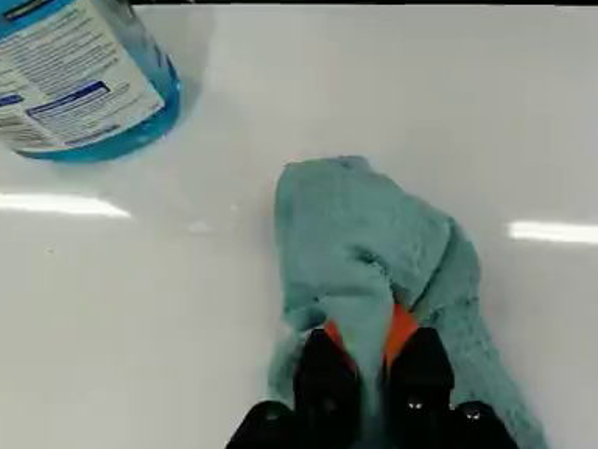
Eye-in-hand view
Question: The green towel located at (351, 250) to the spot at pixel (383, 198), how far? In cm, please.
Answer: 2.9 centimetres.

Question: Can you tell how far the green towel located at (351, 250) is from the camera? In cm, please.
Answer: 14.5 centimetres.

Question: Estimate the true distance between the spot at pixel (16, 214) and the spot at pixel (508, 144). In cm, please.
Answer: 32.8 centimetres.

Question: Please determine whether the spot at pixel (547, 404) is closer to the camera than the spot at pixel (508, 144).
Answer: Yep.

